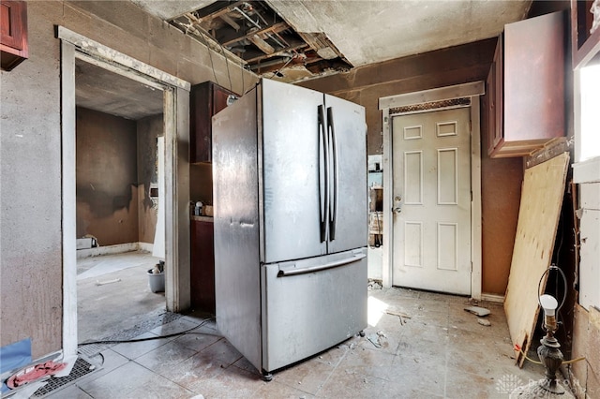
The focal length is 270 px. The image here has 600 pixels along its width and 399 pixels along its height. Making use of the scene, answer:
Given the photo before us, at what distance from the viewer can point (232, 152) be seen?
2.04 meters

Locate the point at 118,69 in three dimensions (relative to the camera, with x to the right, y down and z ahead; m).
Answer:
(-1.57, -1.12, 2.37)

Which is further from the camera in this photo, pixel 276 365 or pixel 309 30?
pixel 309 30

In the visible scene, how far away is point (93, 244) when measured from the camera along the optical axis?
550 centimetres

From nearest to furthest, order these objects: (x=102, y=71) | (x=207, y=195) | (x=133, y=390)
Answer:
(x=133, y=390) → (x=207, y=195) → (x=102, y=71)

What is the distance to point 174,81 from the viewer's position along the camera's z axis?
2.76 m

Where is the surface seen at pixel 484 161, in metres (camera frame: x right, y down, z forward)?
(2.05, -0.42, 3.05)

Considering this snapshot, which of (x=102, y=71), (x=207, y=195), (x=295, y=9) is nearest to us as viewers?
(x=295, y=9)

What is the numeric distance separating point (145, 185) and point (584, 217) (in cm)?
689

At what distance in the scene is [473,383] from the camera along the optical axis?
1.70 meters

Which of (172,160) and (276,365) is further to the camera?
(172,160)

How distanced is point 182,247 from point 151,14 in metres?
2.24

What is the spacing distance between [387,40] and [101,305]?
14.1ft

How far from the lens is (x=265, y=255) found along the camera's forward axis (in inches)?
68.2

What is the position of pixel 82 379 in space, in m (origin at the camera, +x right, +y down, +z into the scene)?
(-1.40, 1.16, 1.76)

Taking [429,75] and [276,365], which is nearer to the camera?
[276,365]

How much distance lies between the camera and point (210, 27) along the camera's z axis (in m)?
2.92

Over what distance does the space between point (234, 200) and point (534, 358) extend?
7.95ft

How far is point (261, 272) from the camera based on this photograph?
1.75 m

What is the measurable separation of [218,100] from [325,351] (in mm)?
2585

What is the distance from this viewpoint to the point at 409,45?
315 centimetres

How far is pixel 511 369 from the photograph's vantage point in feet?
5.98

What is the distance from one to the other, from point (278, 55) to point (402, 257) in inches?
118
